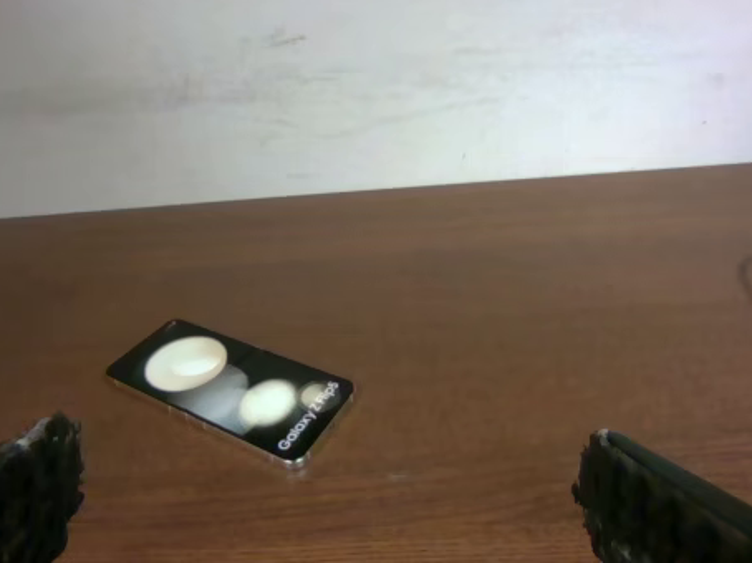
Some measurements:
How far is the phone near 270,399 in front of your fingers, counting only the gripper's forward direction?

19.8 cm.

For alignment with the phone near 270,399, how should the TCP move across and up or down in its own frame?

4.4 cm to the left / 15.4 cm down.

